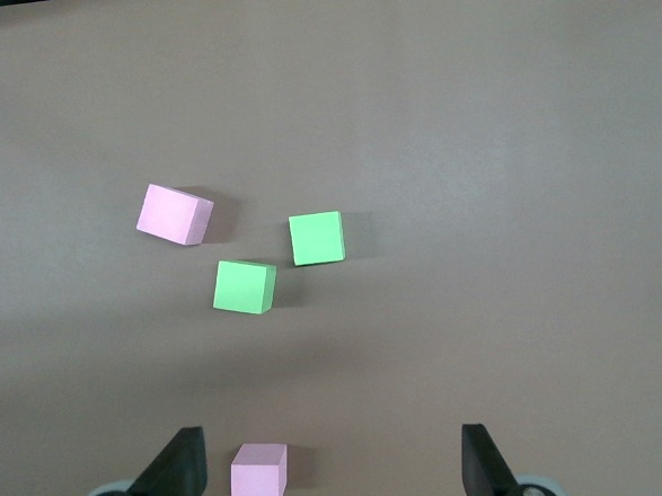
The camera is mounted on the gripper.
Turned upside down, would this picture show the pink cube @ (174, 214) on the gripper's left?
no
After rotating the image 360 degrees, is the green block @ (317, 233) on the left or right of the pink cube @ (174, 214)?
right
